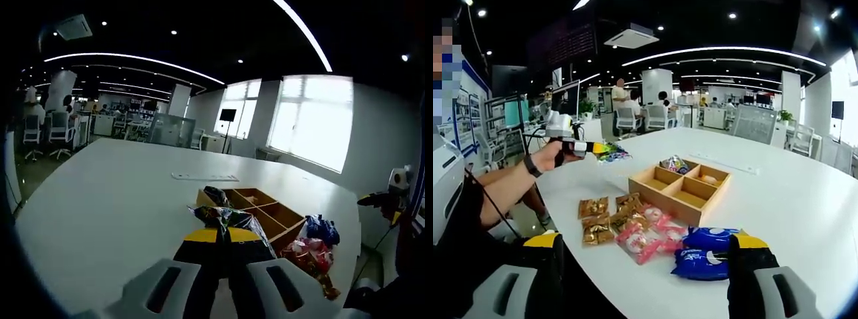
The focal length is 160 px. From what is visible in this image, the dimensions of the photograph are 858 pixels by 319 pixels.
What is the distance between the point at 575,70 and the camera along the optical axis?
5055 millimetres

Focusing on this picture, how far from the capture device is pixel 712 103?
505.4cm

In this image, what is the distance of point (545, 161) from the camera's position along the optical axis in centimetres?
35.9

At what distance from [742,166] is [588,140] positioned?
2.008 metres

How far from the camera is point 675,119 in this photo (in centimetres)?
349.2

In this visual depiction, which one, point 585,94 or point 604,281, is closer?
point 604,281

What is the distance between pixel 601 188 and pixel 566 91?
0.723 meters

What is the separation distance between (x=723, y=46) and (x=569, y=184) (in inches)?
169.58

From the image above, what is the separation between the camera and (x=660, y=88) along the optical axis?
501.5 centimetres

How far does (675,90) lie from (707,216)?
5734 mm

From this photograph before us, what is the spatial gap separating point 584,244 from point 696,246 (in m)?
0.198

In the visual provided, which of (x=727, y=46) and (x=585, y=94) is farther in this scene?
(x=585, y=94)

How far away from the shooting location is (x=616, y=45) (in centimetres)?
294.1

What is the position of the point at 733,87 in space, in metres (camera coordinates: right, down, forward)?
(3.378, -2.806, 4.908)

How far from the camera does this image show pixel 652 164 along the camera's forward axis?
578 mm

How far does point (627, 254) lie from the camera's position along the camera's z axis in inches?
9.05

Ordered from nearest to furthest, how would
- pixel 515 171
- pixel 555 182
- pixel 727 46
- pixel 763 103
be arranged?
pixel 515 171
pixel 555 182
pixel 727 46
pixel 763 103

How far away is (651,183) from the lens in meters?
0.438

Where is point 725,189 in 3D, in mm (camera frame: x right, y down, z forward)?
(224, 83, 390)

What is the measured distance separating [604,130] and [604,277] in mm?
4738

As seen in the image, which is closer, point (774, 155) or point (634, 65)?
point (774, 155)

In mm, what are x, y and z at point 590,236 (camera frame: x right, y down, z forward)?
(-103, 143, 254)

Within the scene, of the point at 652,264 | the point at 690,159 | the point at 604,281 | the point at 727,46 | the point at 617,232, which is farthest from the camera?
the point at 727,46
